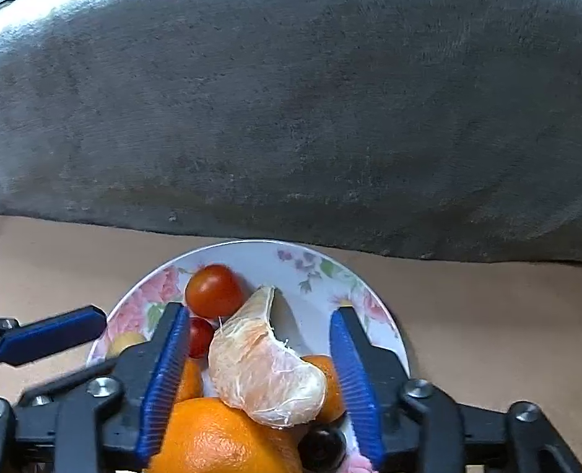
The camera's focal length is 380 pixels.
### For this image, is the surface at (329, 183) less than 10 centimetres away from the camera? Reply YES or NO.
NO

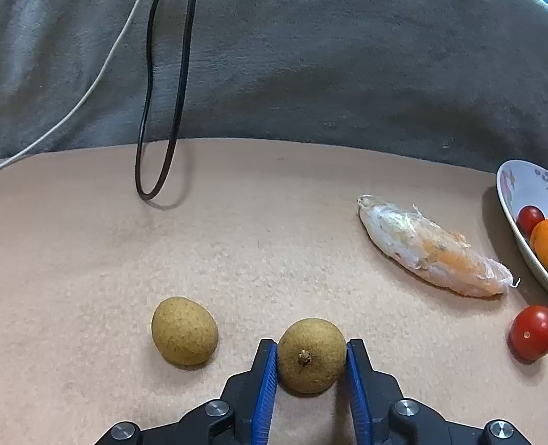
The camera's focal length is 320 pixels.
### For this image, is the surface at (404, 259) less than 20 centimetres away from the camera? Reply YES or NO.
YES

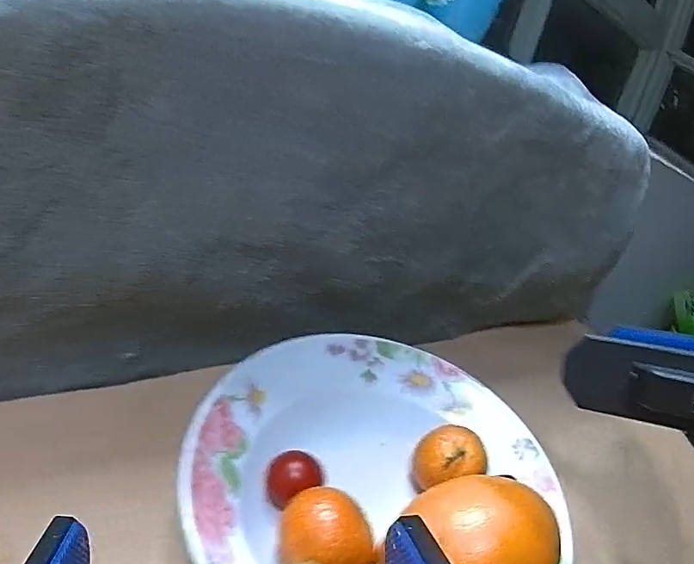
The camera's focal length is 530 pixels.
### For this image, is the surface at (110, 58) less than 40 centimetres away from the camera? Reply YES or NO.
YES

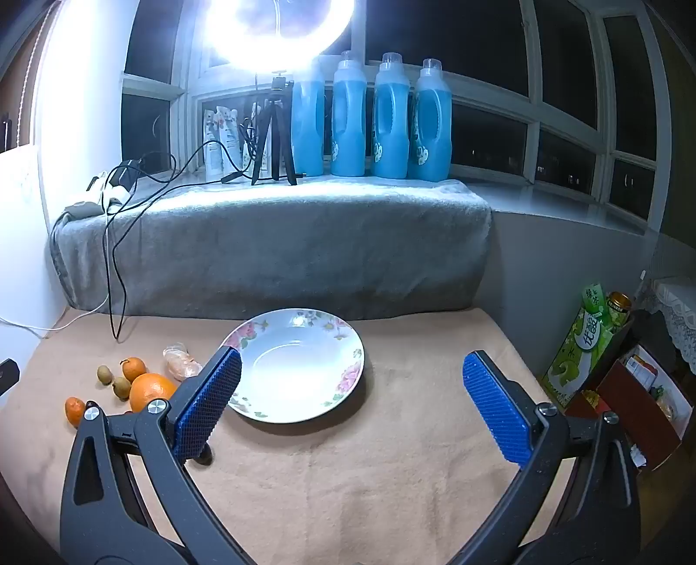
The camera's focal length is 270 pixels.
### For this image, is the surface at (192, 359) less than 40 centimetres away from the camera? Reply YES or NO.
YES

